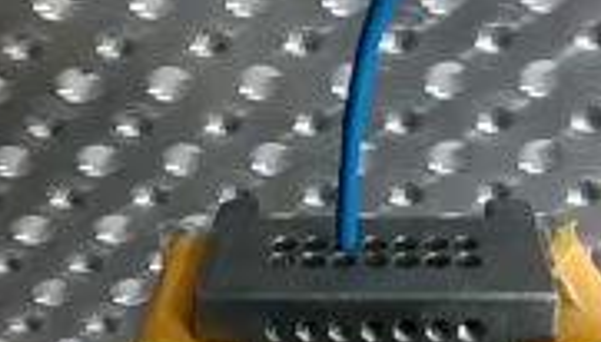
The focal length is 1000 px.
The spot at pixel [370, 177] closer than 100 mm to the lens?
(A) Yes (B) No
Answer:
(B)
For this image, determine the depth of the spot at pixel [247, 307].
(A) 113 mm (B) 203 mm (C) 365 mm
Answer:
(A)
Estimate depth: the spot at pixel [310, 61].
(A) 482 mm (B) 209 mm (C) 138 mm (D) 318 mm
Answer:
(B)
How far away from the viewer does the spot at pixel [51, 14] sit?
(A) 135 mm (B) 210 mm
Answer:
(B)
